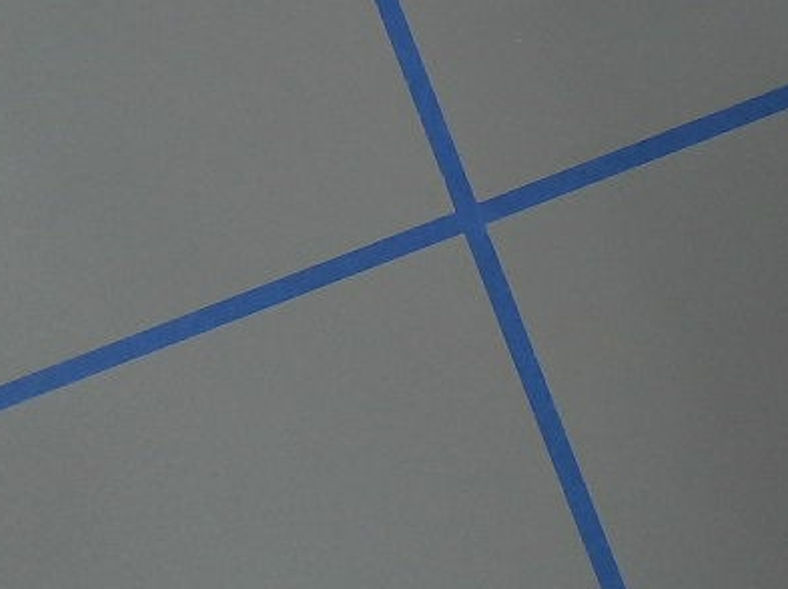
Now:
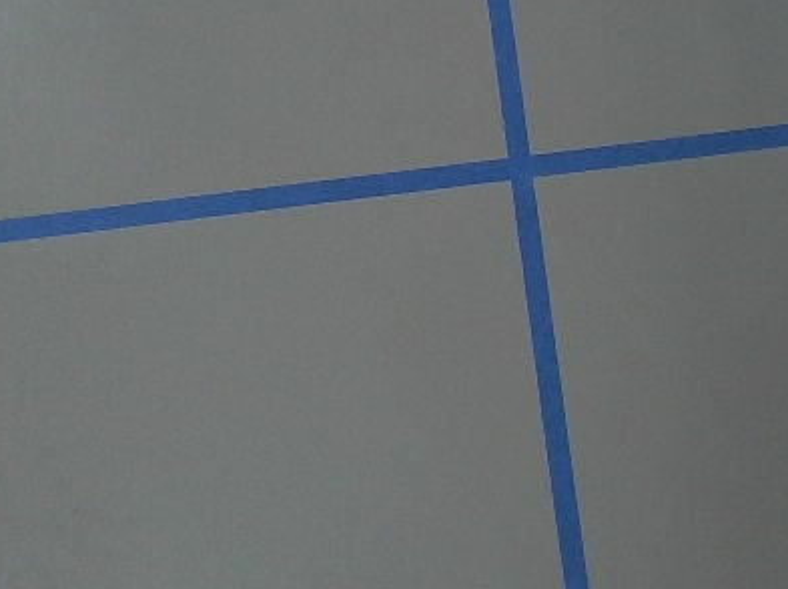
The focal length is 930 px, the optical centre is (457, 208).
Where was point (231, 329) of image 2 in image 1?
[227, 446]
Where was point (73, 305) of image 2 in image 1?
[66, 461]
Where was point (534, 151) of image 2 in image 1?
[479, 198]
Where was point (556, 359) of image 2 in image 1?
[550, 396]
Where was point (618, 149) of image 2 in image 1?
[561, 176]
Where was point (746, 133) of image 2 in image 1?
[682, 129]
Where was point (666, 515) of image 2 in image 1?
[692, 520]
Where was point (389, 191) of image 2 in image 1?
[348, 272]
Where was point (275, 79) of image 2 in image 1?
[208, 189]
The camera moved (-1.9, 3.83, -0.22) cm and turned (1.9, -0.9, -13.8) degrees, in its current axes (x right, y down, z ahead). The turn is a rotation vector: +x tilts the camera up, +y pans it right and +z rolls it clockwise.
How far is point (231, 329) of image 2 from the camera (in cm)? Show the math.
In image 1: (227, 446)
Lens distortion: small
With the camera's turn undone = (227, 446) rotated by (-1.9, 0.9, 13.8) degrees = (187, 417)
Shift in y = 417 - 329 = 88 px
Pixels from centre = 417 - 208 = 209 px
Depth = (focal length * move down - pixels from centre * move ahead) / shift = (930 * 3.83 - 209 * (-0.22)) / 88 = (3561.9 - (-45.98)) / 88 = 3607.88 / 88 = 41.0 cm
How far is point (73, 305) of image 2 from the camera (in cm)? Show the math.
In image 1: (66, 461)
Lens distortion: small
With the camera's turn undone = (66, 461) rotated by (-1.9, 0.9, 13.8) degrees = (27, 393)
Shift in y = 393 - 305 = 88 px
Pixels from centre = 393 - 208 = 185 px
Depth = (focal length * move down - pixels from centre * move ahead) / shift = (930 * 3.83 - 185 * (-0.22)) / 88 = (3561.9 - (-40.7)) / 88 = 3602.6 / 88 = 40.9 cm
